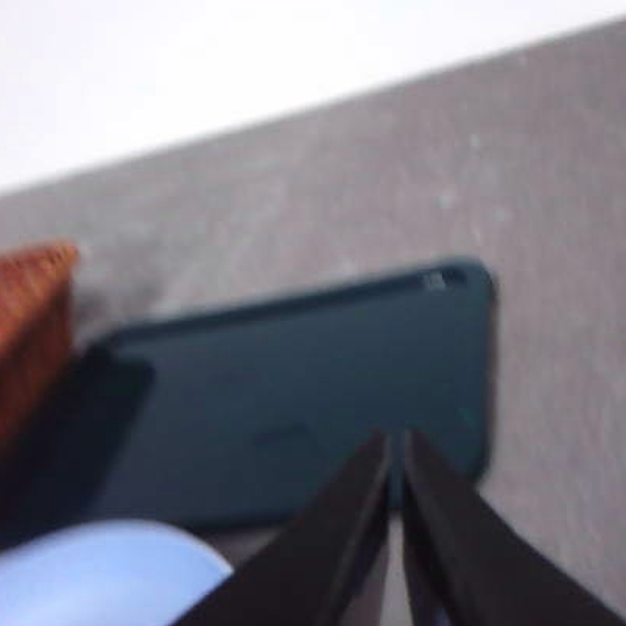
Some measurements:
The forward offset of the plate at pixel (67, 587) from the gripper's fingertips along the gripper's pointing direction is 12.0 cm.
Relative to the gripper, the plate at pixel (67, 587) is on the left.
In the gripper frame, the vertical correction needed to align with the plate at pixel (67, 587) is 14.9 cm down.
